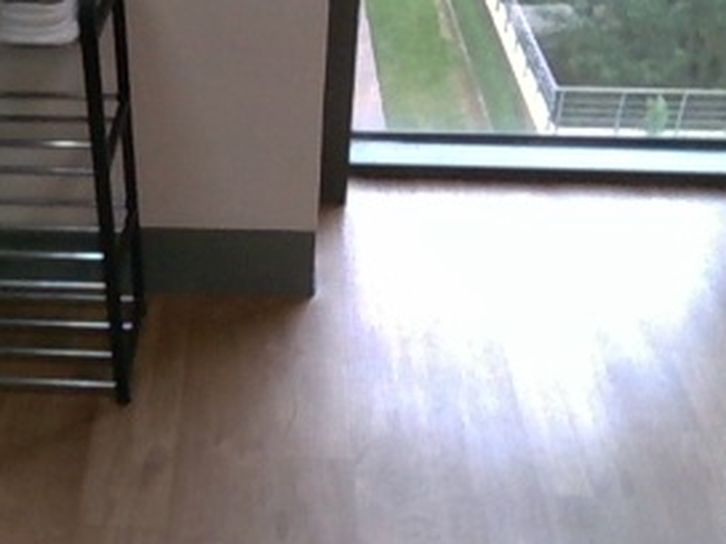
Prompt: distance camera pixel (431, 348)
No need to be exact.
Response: 1.4 m.

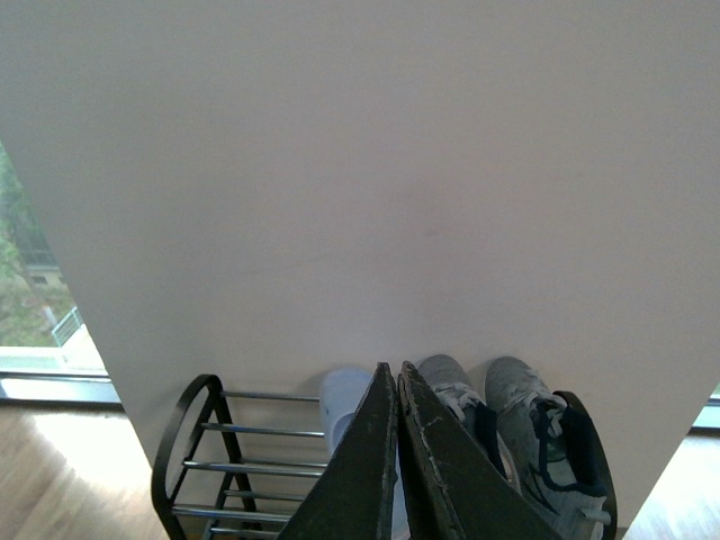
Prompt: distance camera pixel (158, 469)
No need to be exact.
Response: 0.5 m.

